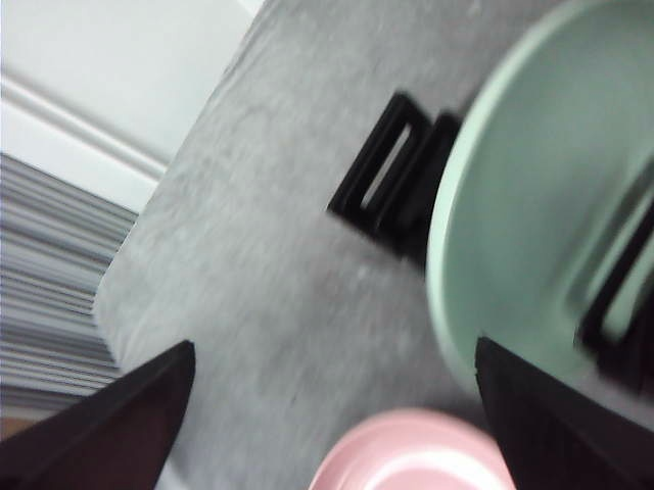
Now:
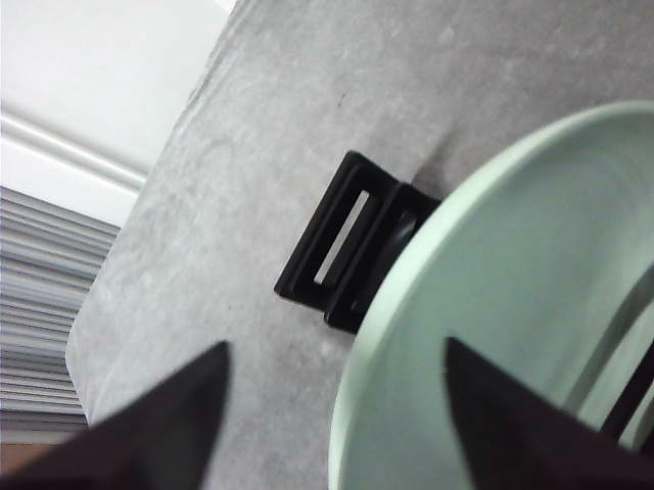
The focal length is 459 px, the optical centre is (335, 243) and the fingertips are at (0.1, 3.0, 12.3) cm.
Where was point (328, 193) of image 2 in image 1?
[378, 127]
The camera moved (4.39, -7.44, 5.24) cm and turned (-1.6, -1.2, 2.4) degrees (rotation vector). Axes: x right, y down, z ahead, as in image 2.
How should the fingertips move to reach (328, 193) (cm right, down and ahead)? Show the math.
In image 1: (378, 127)
Lens distortion: small
With the camera's turn undone = (378, 127) rotated by (1.6, 1.2, -2.4) degrees = (383, 111)
Disparity in y = 111 − 193 = -82 px
Pixels from centre = 111 − 243 = -132 px
Depth = (focal length × move down − pixels from centre × move ahead) / disparity = (459 × (-7.44) − (-132) × 5.24) / (-82) = (-3414.96 − (-691.68)) / (-82) = -2723.28 / (-82) = 33.2 cm
Right of the camera = (x − centre x) × depth / focal length = (328 − 335) × 33.2 / 459 = -0.5 cm
Down from the camera = (y − centre y) × depth / focal length = (193 − 243) × 33.2 / 459 = -3.6 cm
From the fingertips = (right, down, depth) − fingertips = (-0.5, -3.6, 33.2) − (0.1, 3.0, 12.3) = (-0.6, -6.6, 20.9) cm
If I closed now, would that point be between the fingertips? no
